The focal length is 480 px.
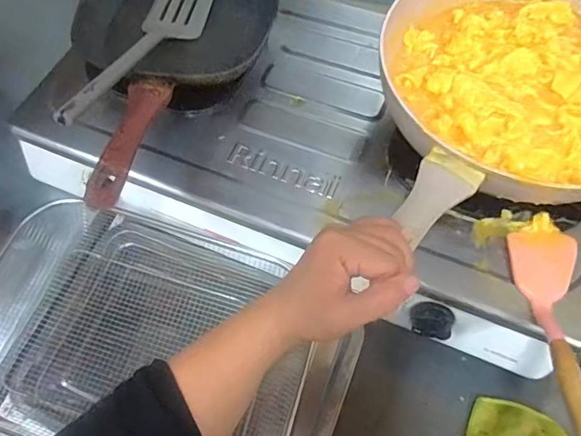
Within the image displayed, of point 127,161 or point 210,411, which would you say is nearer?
point 210,411

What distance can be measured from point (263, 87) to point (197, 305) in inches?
11.24

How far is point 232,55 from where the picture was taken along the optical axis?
0.63 m

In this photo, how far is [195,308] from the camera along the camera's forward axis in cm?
59.0

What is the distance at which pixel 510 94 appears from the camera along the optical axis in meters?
0.53

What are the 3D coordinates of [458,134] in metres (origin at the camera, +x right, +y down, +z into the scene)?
(0.166, -0.082, 0.510)

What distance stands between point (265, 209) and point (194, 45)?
25.2 centimetres

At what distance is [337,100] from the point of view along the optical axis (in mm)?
622

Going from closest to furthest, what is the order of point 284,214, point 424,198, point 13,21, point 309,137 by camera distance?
point 424,198 → point 284,214 → point 309,137 → point 13,21

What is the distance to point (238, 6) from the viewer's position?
63.3 centimetres

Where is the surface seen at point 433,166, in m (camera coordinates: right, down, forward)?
(0.121, -0.043, 0.433)

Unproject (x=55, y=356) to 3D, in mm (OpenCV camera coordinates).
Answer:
(-280, 165, 539)

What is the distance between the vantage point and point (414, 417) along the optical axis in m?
0.55

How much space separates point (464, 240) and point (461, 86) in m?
0.16

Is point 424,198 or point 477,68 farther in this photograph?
point 477,68

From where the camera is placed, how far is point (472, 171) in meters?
0.44

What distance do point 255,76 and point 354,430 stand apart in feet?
1.45

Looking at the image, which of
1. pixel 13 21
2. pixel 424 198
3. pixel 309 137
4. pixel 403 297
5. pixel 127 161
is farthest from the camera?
pixel 13 21

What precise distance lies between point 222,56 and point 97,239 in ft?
0.94

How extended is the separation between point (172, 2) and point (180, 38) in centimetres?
5.5

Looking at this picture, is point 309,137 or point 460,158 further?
point 309,137

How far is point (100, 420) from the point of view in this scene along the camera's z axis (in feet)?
1.10

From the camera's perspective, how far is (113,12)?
63.2 cm
